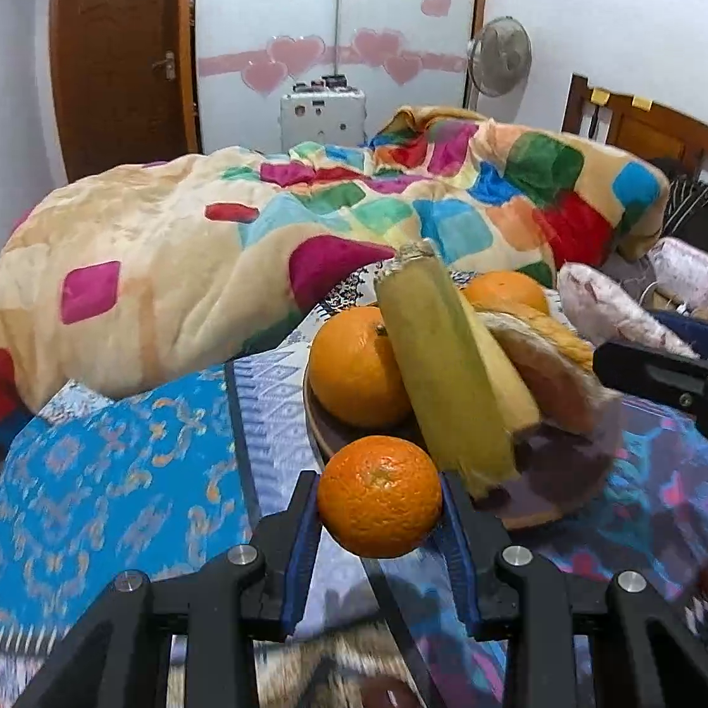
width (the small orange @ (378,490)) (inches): 1.4
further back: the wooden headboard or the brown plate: wooden headboard
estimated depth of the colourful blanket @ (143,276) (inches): 15.5
